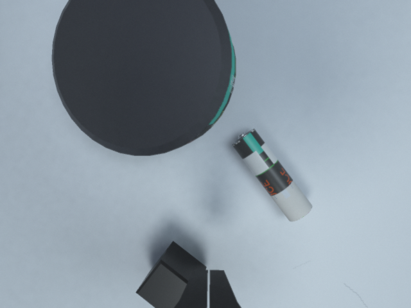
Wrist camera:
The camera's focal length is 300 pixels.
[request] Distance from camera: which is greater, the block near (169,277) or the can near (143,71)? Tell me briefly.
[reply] Looks like the block.
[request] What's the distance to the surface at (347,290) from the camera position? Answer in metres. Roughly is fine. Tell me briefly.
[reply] Around 0.16 meters.
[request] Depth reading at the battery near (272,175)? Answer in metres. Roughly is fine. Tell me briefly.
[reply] About 0.15 meters.
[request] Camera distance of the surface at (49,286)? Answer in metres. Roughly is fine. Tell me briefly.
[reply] About 0.20 meters from the camera.
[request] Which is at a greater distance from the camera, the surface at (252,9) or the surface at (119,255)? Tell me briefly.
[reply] the surface at (119,255)
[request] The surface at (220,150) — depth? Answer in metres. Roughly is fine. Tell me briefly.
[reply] Roughly 0.16 meters.
